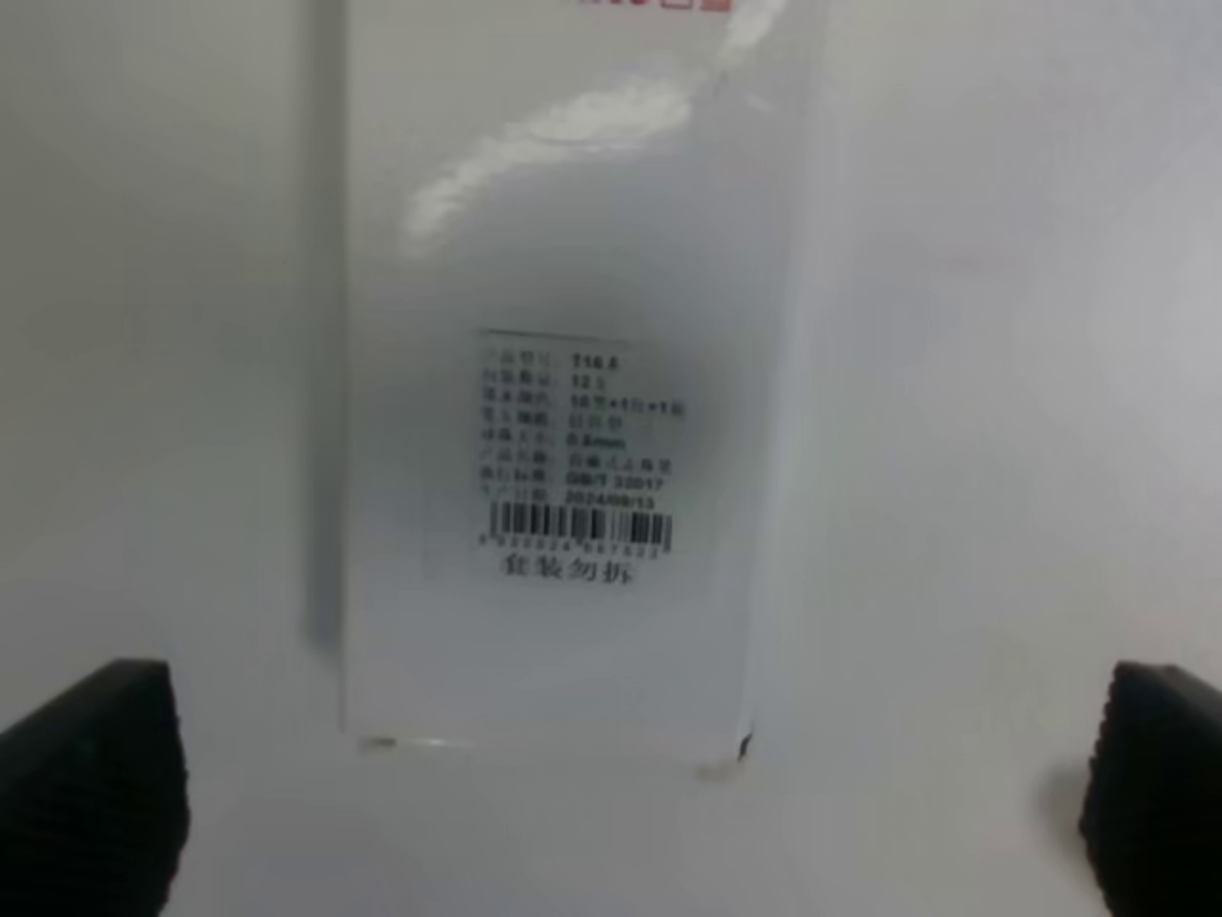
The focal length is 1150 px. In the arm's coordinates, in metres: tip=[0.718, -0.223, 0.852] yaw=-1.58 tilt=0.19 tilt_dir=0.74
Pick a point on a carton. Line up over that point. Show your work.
Carton: at (575, 421)
Spot straight below the gripper: (693, 530)
Error right in the image ≈ -0.020 m
Error up in the image ≈ 0.019 m
Image right, in the arm's axes = (cos(yaw), sin(yaw)) = (cos(-1.58), sin(-1.58)) = (-0.009, -1.000)
Image up, in the arm's axes = (-sin(yaw), cos(yaw)) = (1.000, -0.009)
Move = error right · image right + error up · image up = -0.020 · (-0.009, -1.000) + 0.019 · (1.000, -0.009) = (0.019, 0.020) m
Goal = tip + move = (0.718, -0.223) + (0.019, 0.020) = (0.737, -0.203) m
Length of the move = √(0.019² + 0.020²) = 0.028 m
Lined up before the move (within 0.02 m)? 0.028 ≥ 0.02, so no
